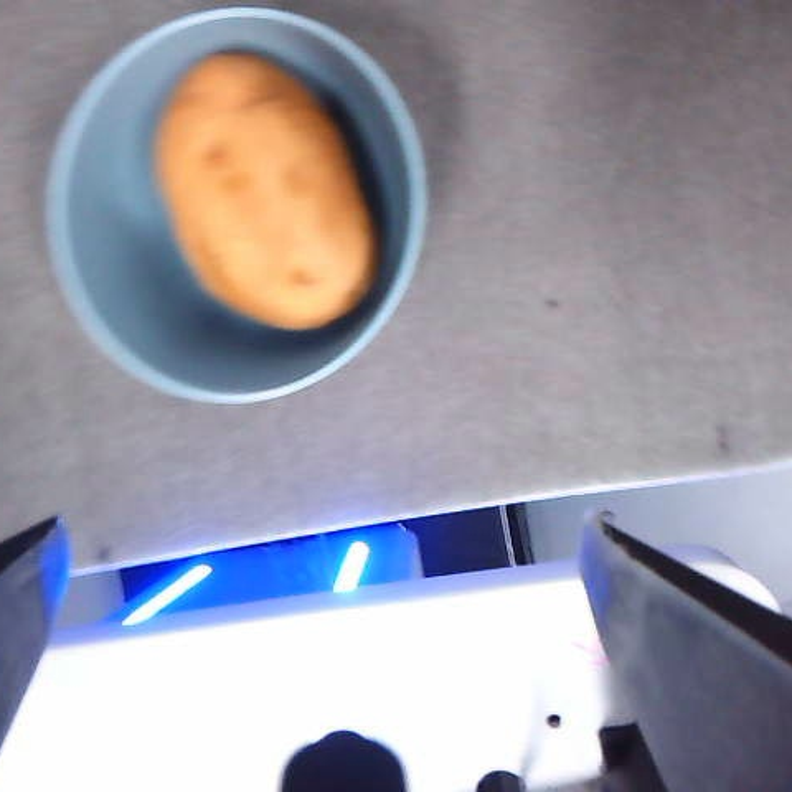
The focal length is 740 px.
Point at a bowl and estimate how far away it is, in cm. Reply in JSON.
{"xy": [122, 245], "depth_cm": 26.6}
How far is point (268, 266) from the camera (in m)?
0.23
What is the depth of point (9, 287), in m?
0.31
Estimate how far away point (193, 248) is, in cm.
24.6
